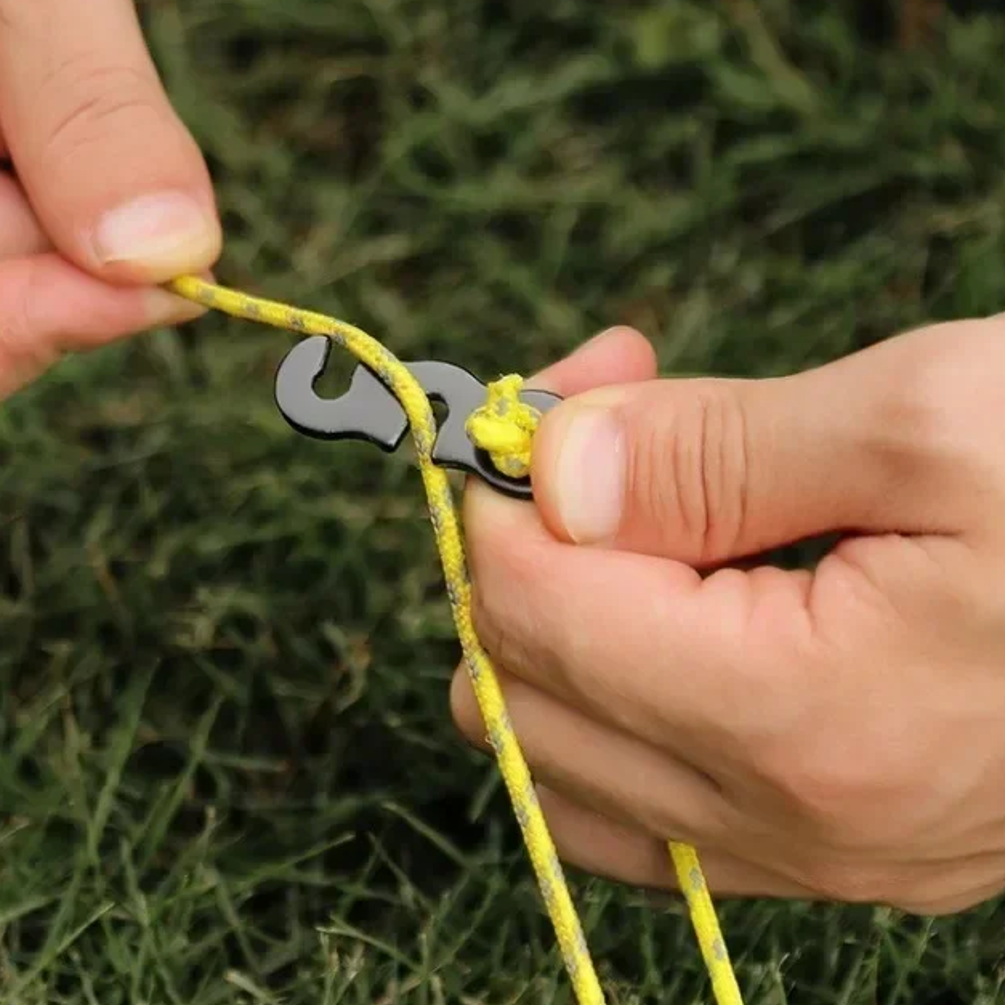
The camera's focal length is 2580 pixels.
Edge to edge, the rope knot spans 1.0 centimeters.
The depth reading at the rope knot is 34.4 centimeters.
